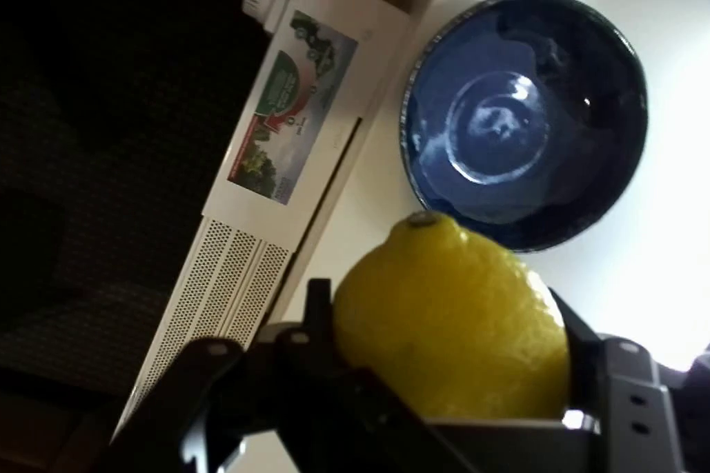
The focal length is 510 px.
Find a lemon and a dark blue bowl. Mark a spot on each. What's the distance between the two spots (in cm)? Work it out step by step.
Lemon: pixel (449, 318), depth ~ 12.1 cm
Dark blue bowl: pixel (526, 104), depth ~ 43.1 cm
Gap in the image plane ~ 19.2 cm
Depth gap = 43.1 - 12.1 = 31.0 cm
Straight-line distance = sqrt(gap in the image plane**2 + depth gap**2) = sqrt(19.2**2 + 31.0**2) = 36.5 cm
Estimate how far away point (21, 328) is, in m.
1.288
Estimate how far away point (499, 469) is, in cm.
8.5
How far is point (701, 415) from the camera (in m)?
0.114
